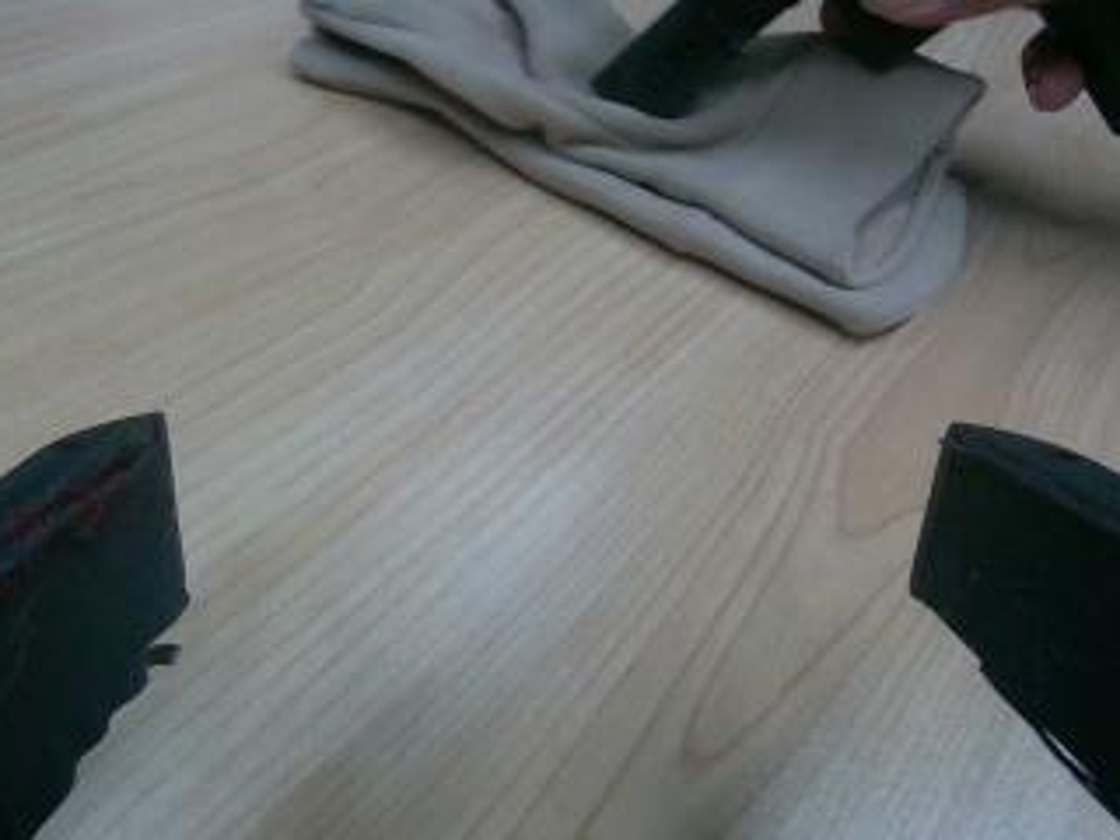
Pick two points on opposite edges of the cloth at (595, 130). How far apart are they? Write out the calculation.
Actual size ≈ 24.2 cm
Edges: (292, 63), (965, 213)
Apparent size = sqrt((965 - 292)^2 + (213 - 63)^2) = 690 px
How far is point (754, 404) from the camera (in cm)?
17.4
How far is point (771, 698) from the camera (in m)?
0.12
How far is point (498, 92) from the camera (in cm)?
23.3
